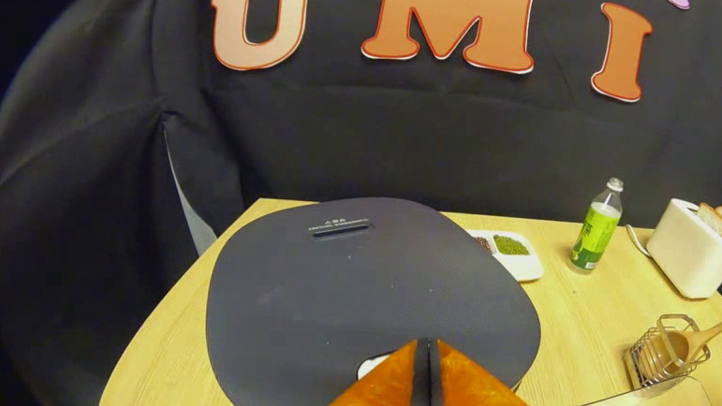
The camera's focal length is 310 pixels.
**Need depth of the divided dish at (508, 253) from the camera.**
48.8 cm.

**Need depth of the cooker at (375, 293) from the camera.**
20.1 cm.

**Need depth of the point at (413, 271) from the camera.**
21.8 cm.

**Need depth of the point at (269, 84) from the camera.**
64.8 cm.

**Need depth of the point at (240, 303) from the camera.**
19.5 cm.

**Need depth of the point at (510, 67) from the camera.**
46.8 cm.

